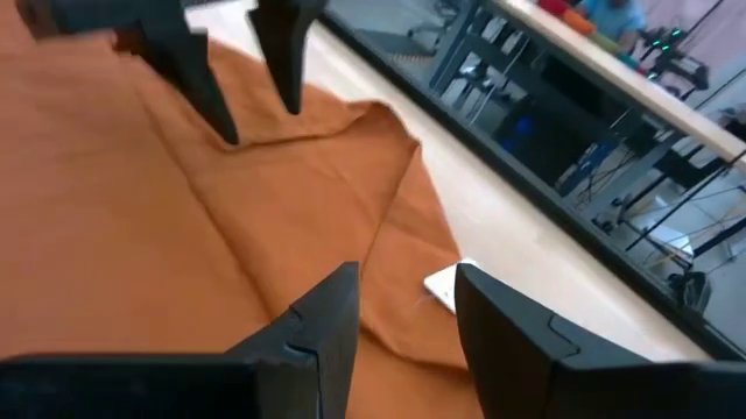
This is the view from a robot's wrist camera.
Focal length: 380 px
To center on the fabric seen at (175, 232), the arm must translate left.
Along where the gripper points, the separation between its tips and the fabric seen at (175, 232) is 9.4 centimeters.
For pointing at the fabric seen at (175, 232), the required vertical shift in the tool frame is down.
